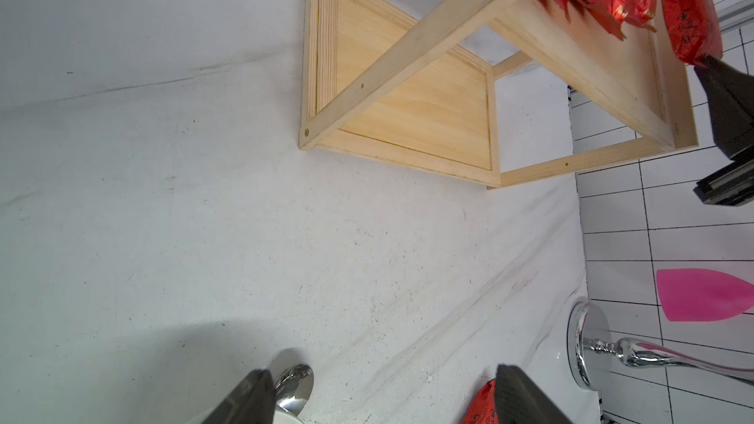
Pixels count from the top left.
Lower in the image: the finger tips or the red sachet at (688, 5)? the finger tips
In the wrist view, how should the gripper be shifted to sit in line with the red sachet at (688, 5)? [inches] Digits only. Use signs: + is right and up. (+8.8, +4.3)
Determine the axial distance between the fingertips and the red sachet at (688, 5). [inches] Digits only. 7.7
